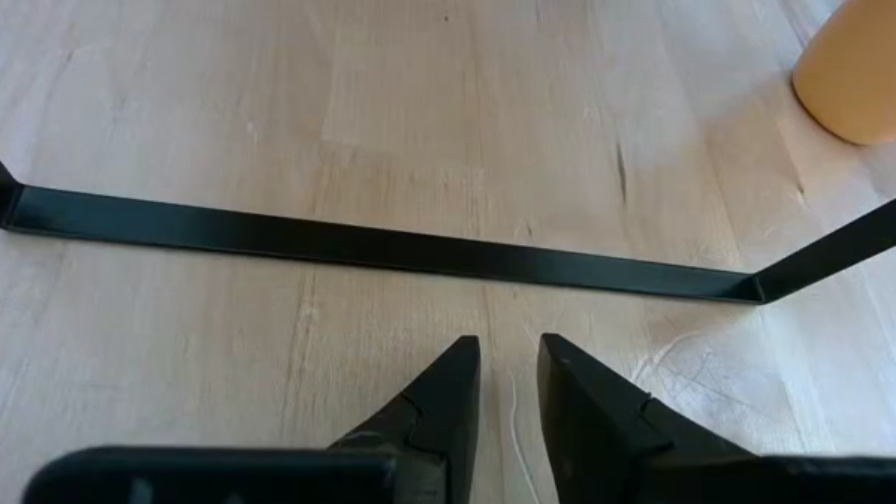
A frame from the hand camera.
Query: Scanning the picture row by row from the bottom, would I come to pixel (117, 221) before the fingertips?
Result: No.
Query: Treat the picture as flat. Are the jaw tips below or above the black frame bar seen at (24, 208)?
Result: In the picture, the jaw tips are below the black frame bar seen at (24, 208).
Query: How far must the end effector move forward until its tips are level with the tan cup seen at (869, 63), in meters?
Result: Roughly 0.124 m.
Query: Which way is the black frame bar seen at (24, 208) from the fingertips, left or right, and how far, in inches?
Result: Close to 4.1 in to the left.
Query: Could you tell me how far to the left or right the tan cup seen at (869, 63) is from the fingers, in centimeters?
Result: Best guess: 15.9 cm to the right.
